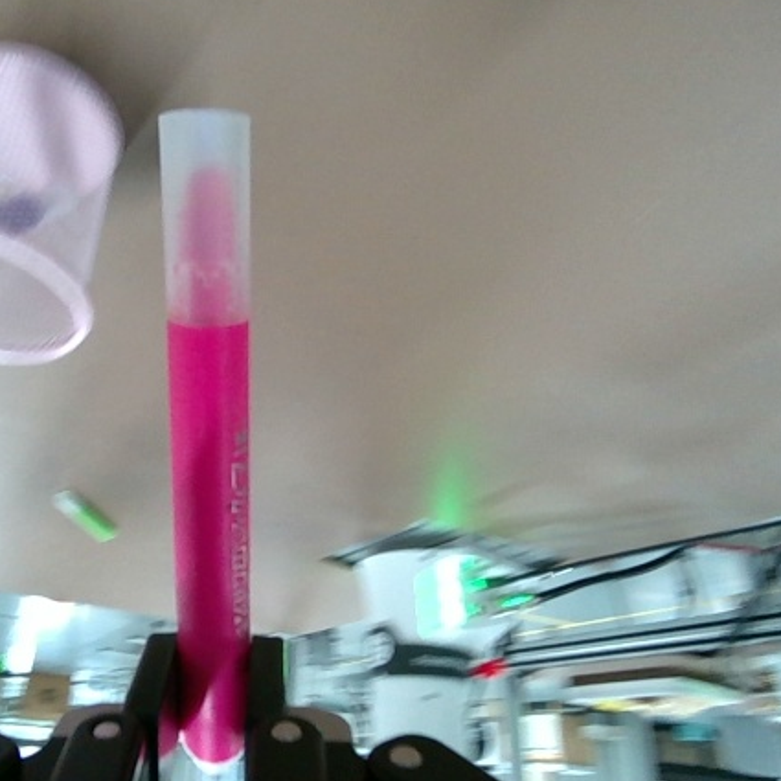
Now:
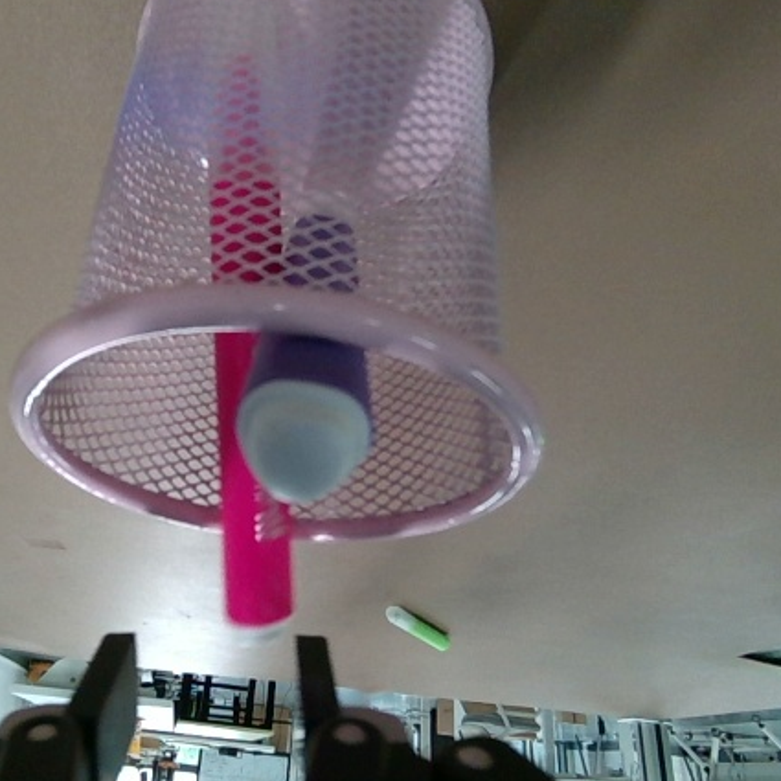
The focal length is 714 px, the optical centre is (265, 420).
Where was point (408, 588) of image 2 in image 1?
[74, 474]
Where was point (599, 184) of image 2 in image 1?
[138, 163]
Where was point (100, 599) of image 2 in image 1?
out of view
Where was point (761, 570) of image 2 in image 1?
[309, 471]
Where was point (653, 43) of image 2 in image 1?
[146, 94]
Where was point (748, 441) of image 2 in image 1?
[266, 356]
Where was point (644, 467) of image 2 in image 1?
hidden
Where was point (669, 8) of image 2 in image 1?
[150, 80]
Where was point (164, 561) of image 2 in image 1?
out of view
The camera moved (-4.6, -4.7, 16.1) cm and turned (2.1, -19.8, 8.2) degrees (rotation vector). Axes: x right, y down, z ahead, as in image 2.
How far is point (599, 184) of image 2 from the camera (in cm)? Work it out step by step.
Match in image 1: (138, 163)
Lens distortion: small
Without the rotation = (138, 163) rotated by (-2.1, 19.8, -8.2) degrees = (353, 197)
Parallax in x = 353 − 599 = -246 px
Pixels from centre = 353 − 265 = 88 px
Depth = (focal length × move right − pixels from centre × move ahead) / parallax = (714 × (-4.6) − 88 × 16.1) / (-246) = (-3284.4 − 1416.8) / (-246) = -4701.2 / (-246) = 19.1 cm
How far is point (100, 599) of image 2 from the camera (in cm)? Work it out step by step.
Match in image 1: out of view, so can't triangulate
Depth ≈ 72.4 cm
